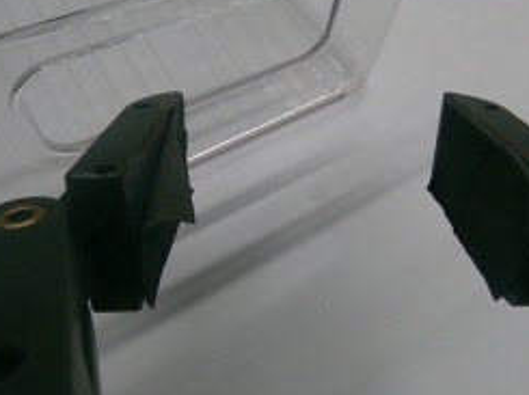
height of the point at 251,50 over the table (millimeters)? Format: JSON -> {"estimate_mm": 0}
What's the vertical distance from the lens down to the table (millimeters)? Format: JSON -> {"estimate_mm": 145}
